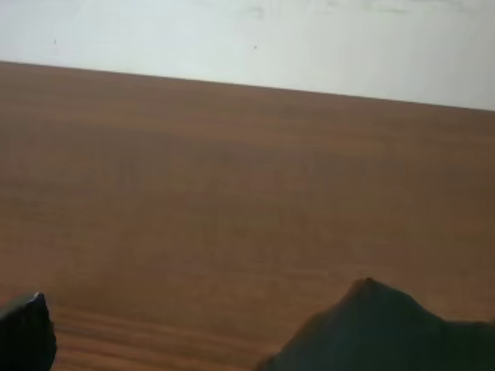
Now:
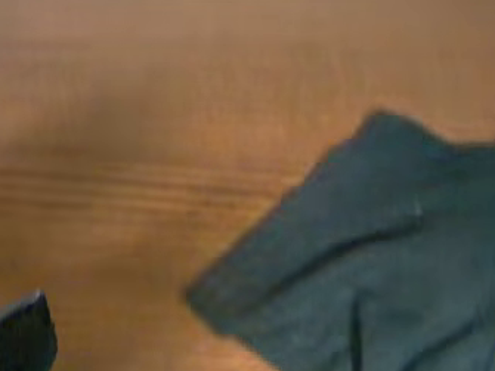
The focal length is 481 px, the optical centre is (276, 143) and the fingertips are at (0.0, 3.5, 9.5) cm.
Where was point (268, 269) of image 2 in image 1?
out of view
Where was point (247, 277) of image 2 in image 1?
out of view
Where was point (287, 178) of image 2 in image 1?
[265, 346]
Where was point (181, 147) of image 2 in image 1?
[154, 302]
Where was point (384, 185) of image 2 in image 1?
[375, 361]
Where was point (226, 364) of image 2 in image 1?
out of view
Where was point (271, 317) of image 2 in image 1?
out of view
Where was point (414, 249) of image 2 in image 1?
out of view
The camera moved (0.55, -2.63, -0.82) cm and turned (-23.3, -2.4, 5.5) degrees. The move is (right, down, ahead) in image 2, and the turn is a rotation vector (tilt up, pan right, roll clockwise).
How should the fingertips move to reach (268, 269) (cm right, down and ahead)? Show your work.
In image 1: out of view, so can't triangulate
Depth by eye ≈ 29.1 cm
Right of the camera = (x - centre x) × depth / focal length = (268 - 276) × 29.1 / 481 = -0.5 cm
Down from the camera = (y - centre y) × depth / focal length = (269 - 143) × 29.1 / 481 = 7.6 cm
Offset = (right, down, depth) - fingertips = (-0.5, 7.6, 29.1) - (0.0, 3.5, 9.5) = (-0.5, 4.1, 19.6) cm
Between the fingers? no
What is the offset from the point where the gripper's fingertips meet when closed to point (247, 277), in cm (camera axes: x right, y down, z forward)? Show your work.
In image 1: out of view, so can't triangulate
Depth by eye ≈ 28.8 cm
Right of the camera = (x - centre x) × depth / focal length = (247 - 276) × 28.8 / 481 = -1.7 cm
Down from the camera = (y - centre y) × depth / focal length = (277 - 143) × 28.8 / 481 = 8.0 cm
Offset = (right, down, depth) - fingertips = (-1.7, 8.0, 28.8) - (0.0, 3.5, 9.5) = (-1.7, 4.5, 19.3) cm
Between the fingers? no
